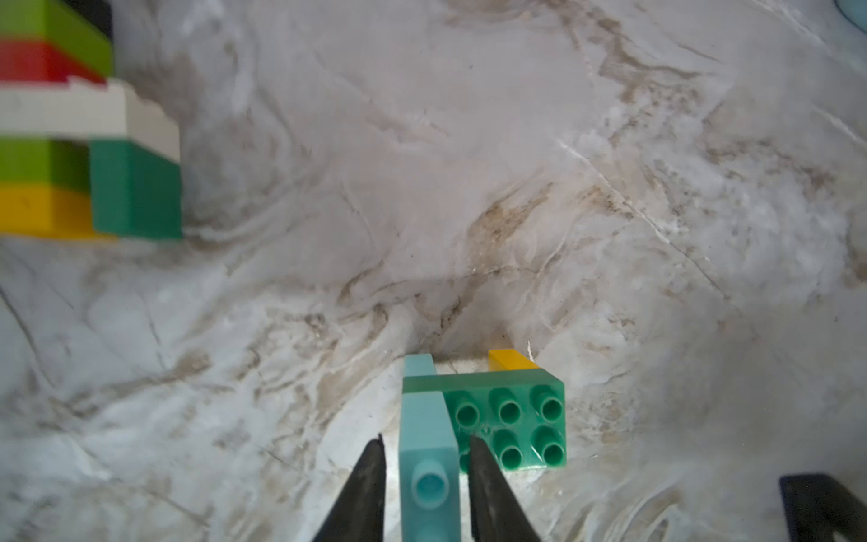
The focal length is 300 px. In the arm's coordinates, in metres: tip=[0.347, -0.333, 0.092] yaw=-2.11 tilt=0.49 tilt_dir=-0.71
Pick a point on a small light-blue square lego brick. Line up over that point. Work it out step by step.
Small light-blue square lego brick: pixel (429, 443)
Going straight down, the gripper lands at: (428, 454)
Error right in the image ≈ -0.002 m
Error up in the image ≈ 0.011 m
Image right, in the arm's axes = (cos(yaw), sin(yaw)) = (cos(-2.11), sin(-2.11)) = (-0.513, -0.858)
Image up, in the arm's axes = (-sin(yaw), cos(yaw)) = (0.858, -0.513)
Move = error right × image right + error up × image up = -0.002 × (-0.513, -0.858) + 0.011 × (0.858, -0.513) = (0.010, -0.004) m
Target = tip + move = (0.347, -0.333) + (0.010, -0.004) = (0.357, -0.337) m
Length of the move = √(0.010² + (-0.004)²) = 0.011 m
Lined up before the move (within 0.02 m)? 0.011 < 0.02, so yes
